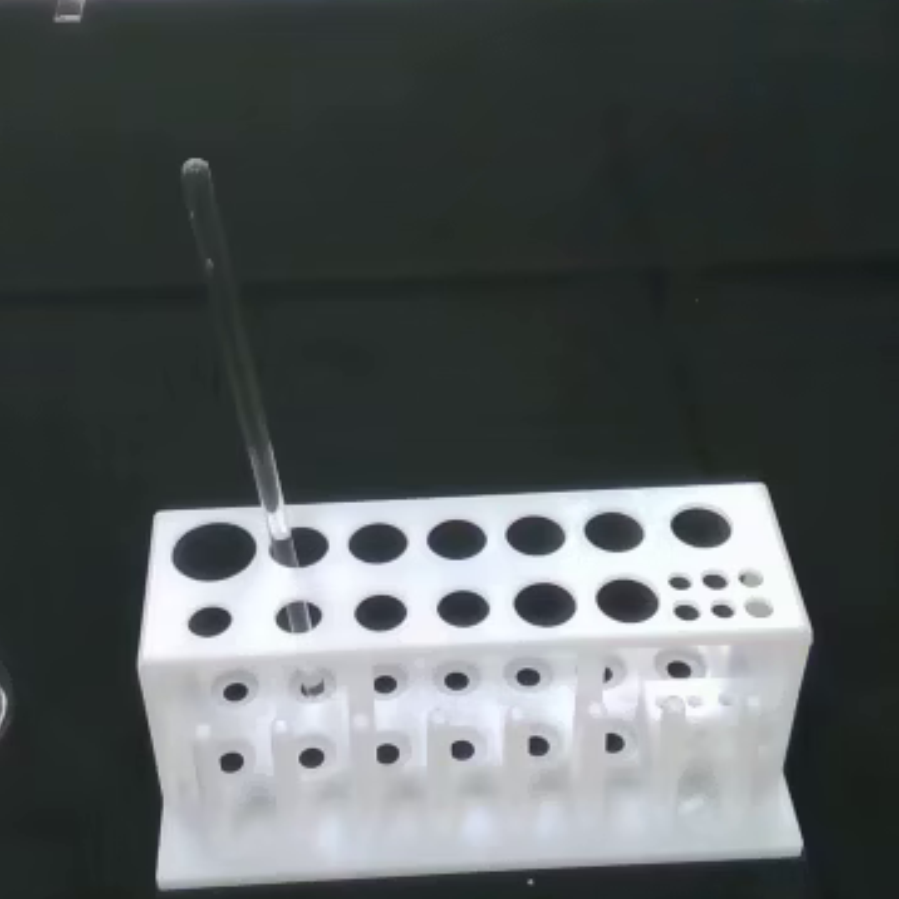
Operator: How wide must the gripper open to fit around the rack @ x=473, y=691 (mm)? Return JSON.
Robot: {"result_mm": 132}
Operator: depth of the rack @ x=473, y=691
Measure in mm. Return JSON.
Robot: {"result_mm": 540}
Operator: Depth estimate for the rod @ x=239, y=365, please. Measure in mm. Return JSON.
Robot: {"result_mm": 495}
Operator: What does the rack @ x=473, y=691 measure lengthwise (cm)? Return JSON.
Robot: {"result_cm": 22.7}
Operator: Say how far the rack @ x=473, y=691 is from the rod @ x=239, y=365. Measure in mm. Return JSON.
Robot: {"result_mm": 146}
